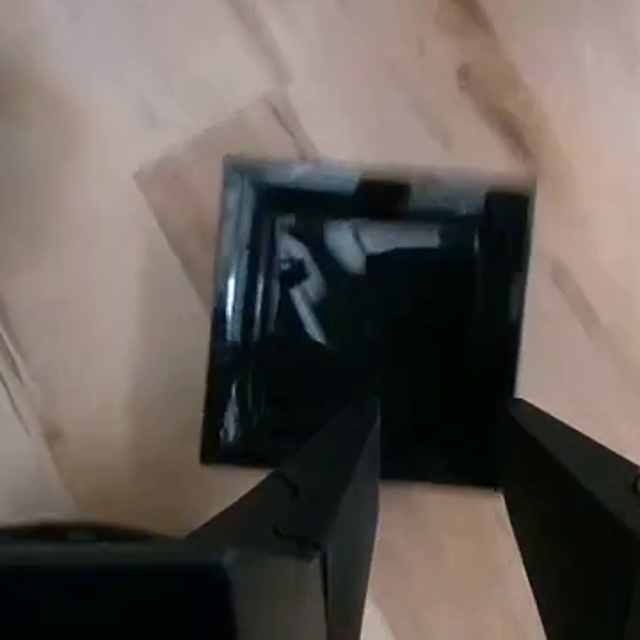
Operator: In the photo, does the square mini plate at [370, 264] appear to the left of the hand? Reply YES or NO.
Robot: YES
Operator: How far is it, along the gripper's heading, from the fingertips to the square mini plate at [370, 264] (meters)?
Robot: 0.031
